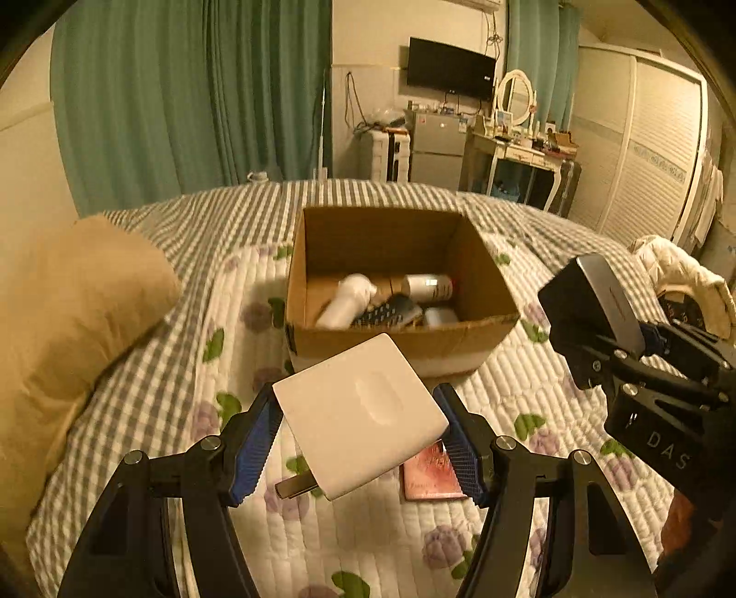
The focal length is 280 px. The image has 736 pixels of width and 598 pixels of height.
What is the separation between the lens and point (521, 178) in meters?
2.041

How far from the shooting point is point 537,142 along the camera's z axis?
1.642 m

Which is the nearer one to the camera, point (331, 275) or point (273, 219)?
point (331, 275)

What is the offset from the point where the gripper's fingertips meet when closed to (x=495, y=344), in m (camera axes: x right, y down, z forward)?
(0.139, -0.005, 0.129)

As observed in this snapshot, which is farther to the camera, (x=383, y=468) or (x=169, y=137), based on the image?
(x=169, y=137)

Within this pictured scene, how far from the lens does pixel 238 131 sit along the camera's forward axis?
1.730m

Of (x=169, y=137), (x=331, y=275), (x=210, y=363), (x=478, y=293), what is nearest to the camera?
(x=210, y=363)

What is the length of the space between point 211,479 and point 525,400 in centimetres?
33.4

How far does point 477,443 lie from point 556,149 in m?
2.594

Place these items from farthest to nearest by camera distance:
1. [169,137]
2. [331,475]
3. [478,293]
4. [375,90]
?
[375,90]
[169,137]
[478,293]
[331,475]

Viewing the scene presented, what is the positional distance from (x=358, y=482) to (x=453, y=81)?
2.456 meters

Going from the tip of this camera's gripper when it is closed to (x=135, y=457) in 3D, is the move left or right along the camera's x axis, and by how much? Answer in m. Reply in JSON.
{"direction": "left", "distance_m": 0.067}

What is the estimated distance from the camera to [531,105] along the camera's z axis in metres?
1.572

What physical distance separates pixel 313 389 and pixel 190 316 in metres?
0.269

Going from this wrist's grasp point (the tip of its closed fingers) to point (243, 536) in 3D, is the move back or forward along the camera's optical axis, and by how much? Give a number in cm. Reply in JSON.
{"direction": "forward", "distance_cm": 4.3}

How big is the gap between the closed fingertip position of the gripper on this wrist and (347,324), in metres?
0.181

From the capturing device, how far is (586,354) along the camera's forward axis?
99mm

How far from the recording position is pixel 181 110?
1095mm

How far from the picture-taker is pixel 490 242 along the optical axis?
0.470 meters

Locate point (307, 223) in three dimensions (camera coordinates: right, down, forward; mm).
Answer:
(-62, -114, 337)

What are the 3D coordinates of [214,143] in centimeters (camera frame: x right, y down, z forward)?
(-109.5, -131.5, 168.0)

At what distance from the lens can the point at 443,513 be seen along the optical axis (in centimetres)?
20.7

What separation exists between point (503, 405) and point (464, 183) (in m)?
2.281

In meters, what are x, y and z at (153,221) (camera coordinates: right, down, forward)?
(-0.454, -0.207, 0.486)

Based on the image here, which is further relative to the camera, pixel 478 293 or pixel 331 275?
pixel 331 275

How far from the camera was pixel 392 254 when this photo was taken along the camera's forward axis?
0.391m

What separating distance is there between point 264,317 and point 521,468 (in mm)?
326
